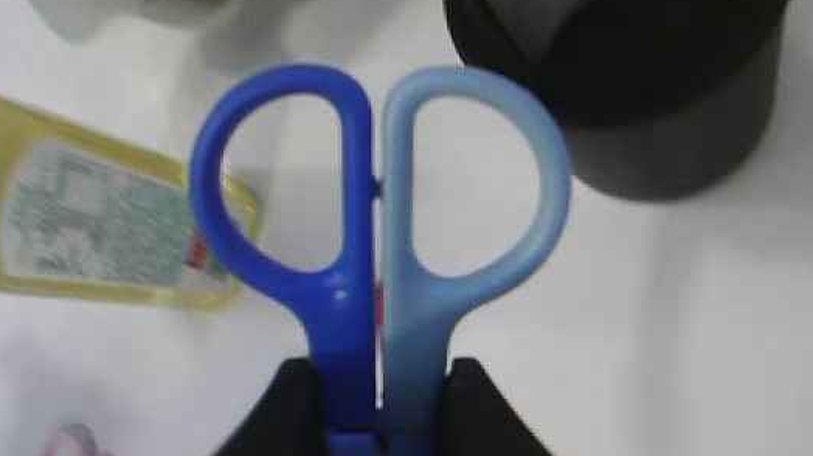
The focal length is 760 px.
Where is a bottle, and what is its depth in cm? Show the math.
Position in the image: (10, 199)
Edge pixels: (52, 295), (68, 122)
Size in pixels = sqrt((68 - 52)^2 + (295 - 122)^2) = 174 px
True size ≈ 5.7 cm
Depth = focal length * true size / size in pixels = 760 * 5.7 / 174 = 24.9 cm
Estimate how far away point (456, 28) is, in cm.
20.0
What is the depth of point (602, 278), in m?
0.274
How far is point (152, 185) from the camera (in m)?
0.280
